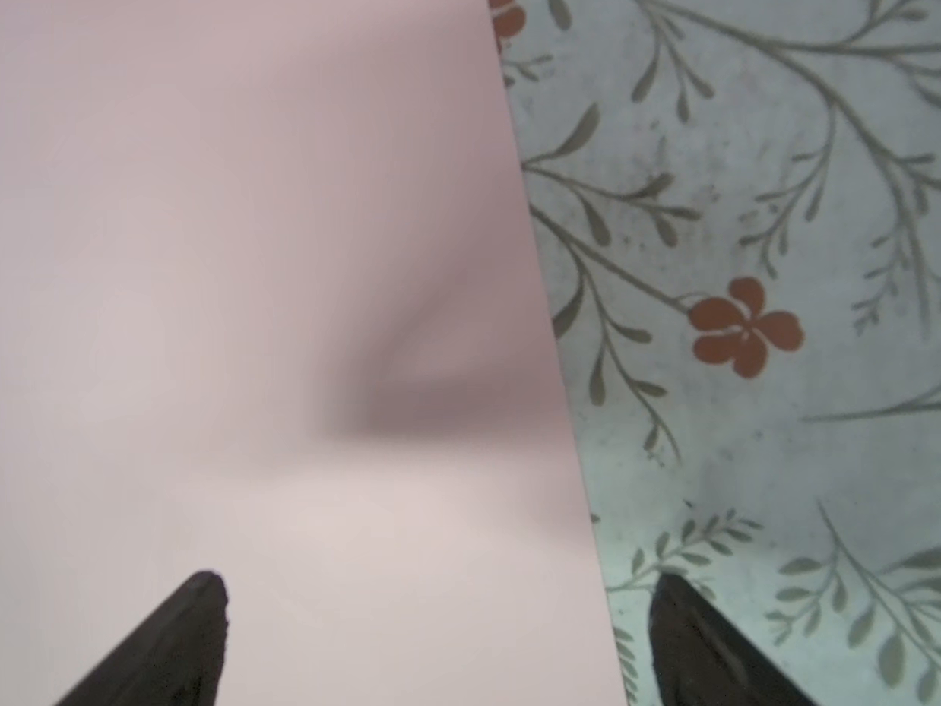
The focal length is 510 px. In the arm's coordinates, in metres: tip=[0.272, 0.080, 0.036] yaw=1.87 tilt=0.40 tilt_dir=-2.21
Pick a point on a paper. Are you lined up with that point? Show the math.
Paper: at (187, 185)
Where the gripper would land: (469, 525)
Error right in the image ≈ -0.070 m
Error up in the image ≈ 0.075 m
Image right, in the arm's axes = (cos(yaw), sin(yaw)) = (cos(1.87), sin(1.87)) = (-0.295, 0.956)
Image up, in the arm's axes = (-sin(yaw), cos(yaw)) = (-0.956, -0.295)
Move = error right × image right + error up × image up = -0.070 × (-0.295, 0.956) + 0.075 × (-0.956, -0.295) = (-0.051, -0.089) m
Goal = tip + move = (0.272, 0.080) + (-0.051, -0.089) = (0.221, -0.009) m
Distance to move = √((-0.051)² + (-0.089)²) = 0.103 m
Lined up (within 0.02 m)? 0.103 ≥ 0.02, so no
